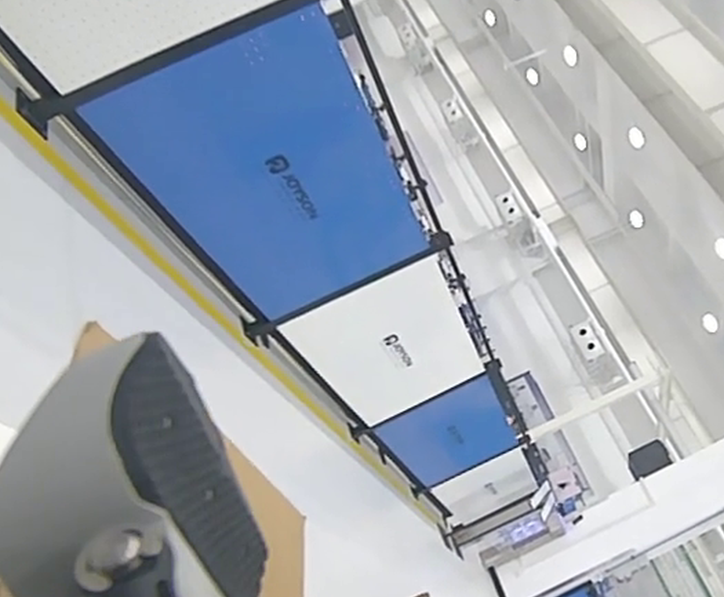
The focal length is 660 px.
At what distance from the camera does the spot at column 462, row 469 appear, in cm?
Depth: 523 cm.
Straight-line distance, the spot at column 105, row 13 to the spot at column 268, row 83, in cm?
About 55 cm, straight-line.
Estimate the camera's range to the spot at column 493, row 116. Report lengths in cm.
Its depth is about 840 cm.
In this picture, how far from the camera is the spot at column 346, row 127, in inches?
It's about 111 in away.
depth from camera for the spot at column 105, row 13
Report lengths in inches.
Roughly 93 in.
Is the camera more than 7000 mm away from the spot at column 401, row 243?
no
